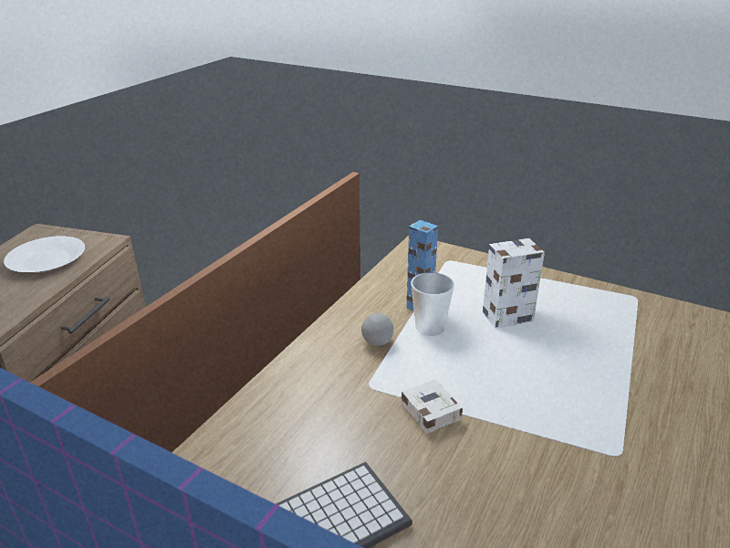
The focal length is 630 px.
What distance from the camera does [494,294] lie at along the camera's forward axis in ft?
4.31

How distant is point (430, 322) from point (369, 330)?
0.13 metres

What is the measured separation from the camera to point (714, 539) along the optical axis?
89.8 centimetres

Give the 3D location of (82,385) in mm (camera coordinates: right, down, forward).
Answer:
(-469, 186, 1054)

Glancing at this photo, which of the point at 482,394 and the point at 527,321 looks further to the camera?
the point at 527,321

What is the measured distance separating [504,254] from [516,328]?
175 millimetres

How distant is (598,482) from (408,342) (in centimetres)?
45.1

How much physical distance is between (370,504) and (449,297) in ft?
1.55

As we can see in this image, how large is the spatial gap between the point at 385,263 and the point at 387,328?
0.35 metres

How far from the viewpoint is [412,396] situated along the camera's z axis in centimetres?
111.3

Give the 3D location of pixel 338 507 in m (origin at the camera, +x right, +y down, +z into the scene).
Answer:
(-0.038, 0.341, 0.929)

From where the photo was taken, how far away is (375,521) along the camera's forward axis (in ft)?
2.98

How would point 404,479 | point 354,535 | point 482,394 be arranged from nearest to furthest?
point 354,535
point 404,479
point 482,394

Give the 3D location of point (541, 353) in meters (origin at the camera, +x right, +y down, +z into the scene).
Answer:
(0.351, 0.159, 1.260)

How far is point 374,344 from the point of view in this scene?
126.7 centimetres

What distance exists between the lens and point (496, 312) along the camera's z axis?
1.31m

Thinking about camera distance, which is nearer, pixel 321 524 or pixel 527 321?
pixel 321 524

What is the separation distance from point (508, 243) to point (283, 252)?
1.708 feet

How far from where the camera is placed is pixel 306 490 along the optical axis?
3.145 feet

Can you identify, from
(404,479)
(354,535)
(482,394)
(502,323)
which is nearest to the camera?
(354,535)

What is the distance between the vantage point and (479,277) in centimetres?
151.4

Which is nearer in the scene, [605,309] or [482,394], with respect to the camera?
[482,394]

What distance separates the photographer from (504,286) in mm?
1282
